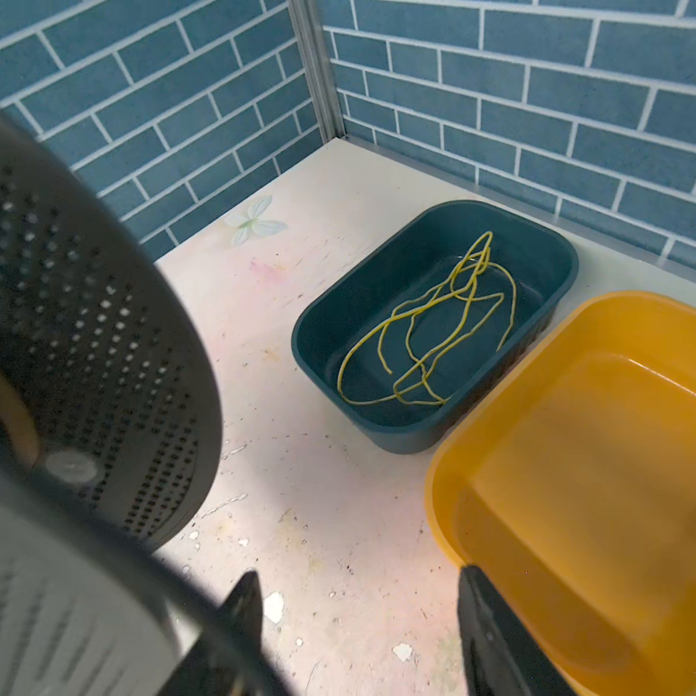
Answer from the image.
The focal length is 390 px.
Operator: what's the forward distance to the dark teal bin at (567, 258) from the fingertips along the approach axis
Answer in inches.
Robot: 11.0 in more.
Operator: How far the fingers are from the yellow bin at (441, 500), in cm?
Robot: My estimate: 18.6 cm.
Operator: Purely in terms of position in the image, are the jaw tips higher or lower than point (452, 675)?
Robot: In the image, the jaw tips appear higher than point (452, 675).
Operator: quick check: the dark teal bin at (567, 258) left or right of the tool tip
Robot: Right, judging by the image.
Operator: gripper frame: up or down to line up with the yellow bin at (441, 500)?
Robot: Move the gripper down.
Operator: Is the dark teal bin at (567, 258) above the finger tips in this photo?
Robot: Yes.
